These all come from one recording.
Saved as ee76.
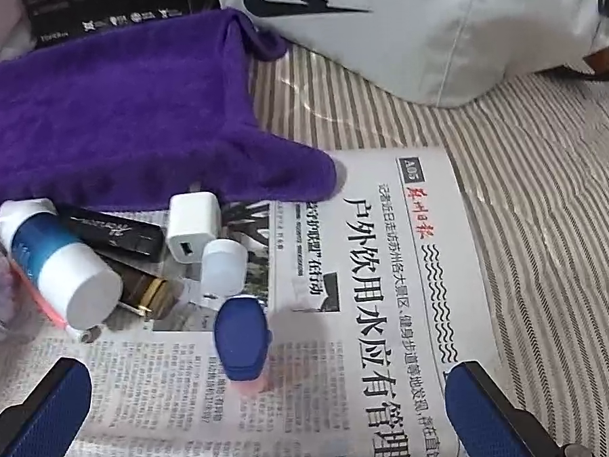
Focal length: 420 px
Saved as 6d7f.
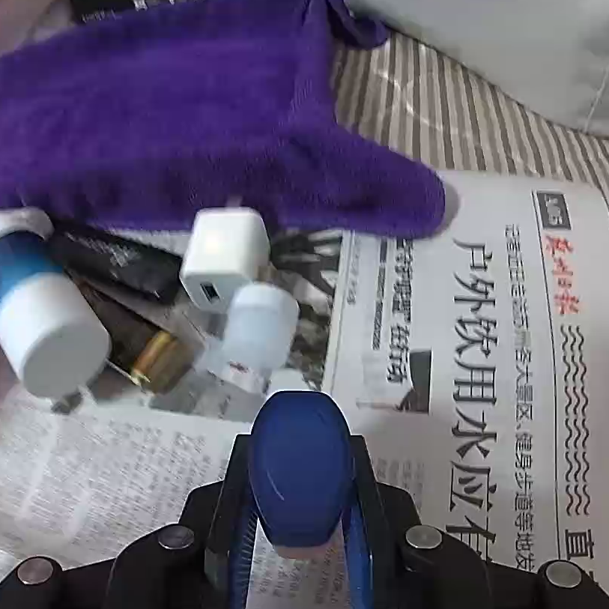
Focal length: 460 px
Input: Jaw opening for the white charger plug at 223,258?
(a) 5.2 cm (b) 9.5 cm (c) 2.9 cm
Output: c
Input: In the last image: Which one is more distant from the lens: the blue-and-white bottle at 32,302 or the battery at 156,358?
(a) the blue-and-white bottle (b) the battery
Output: b
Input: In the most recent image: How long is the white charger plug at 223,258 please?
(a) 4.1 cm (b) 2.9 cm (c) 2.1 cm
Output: a
